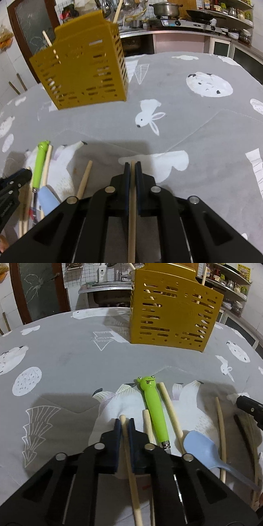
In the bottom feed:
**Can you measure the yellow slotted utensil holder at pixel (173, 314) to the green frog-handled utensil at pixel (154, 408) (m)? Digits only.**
0.147

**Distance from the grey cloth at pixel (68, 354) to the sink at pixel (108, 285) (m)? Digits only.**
0.842

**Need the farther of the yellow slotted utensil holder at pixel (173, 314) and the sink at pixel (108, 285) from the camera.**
sink

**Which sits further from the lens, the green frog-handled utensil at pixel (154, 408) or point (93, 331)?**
point (93, 331)

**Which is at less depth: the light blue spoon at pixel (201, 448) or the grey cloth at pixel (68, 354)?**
light blue spoon

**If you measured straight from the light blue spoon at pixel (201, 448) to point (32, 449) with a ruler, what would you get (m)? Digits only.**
0.180

